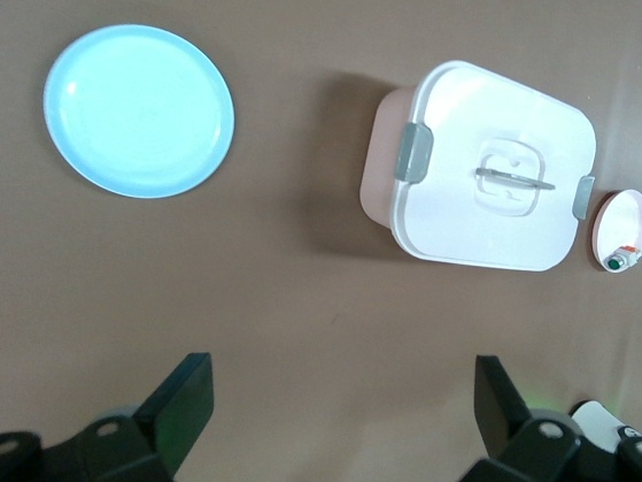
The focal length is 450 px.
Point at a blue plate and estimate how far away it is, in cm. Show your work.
Pixel: (139, 108)
Endpoints: (138, 25), (138, 197)
Apparent size = 197 - 25 = 172 px
Actual size ≈ 18.4 cm
Distance = focal length * actual size / apparent size = 450 * 18.4 / 172 = 48.1 cm
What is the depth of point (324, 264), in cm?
64.3
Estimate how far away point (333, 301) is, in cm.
66.0
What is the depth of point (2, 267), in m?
0.461
